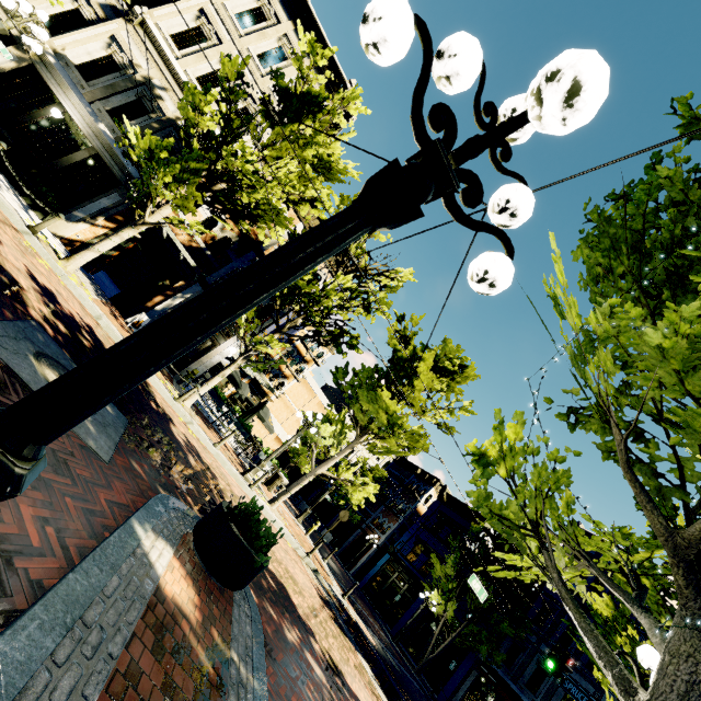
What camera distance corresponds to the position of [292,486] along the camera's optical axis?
14195mm

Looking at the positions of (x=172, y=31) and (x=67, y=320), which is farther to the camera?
(x=172, y=31)

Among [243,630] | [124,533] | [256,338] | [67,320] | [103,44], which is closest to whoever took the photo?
[124,533]

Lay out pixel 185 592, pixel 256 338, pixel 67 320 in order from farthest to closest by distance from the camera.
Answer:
pixel 256 338 → pixel 67 320 → pixel 185 592

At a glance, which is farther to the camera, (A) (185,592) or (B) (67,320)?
(B) (67,320)

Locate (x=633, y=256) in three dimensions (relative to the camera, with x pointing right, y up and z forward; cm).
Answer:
(286, 95, 354)

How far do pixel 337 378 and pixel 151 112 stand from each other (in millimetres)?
12872

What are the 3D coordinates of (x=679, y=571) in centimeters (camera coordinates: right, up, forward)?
(206, -138, 219)

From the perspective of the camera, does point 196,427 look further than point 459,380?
No

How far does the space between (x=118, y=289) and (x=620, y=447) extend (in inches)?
997

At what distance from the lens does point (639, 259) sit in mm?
3727

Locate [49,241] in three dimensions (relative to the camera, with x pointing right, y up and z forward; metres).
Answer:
(-9.40, 3.41, 10.96)

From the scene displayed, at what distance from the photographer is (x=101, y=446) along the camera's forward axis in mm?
4379

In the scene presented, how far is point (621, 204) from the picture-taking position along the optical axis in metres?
4.12

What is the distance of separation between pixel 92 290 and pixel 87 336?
5.38m

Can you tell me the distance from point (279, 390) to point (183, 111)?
1036 inches

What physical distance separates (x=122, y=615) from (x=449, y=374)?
537 inches

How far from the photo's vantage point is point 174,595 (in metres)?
3.29

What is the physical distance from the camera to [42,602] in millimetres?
1946

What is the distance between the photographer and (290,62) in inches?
632

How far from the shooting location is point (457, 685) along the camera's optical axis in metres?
20.7

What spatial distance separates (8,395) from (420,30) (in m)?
4.46

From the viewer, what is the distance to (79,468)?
11.8 ft
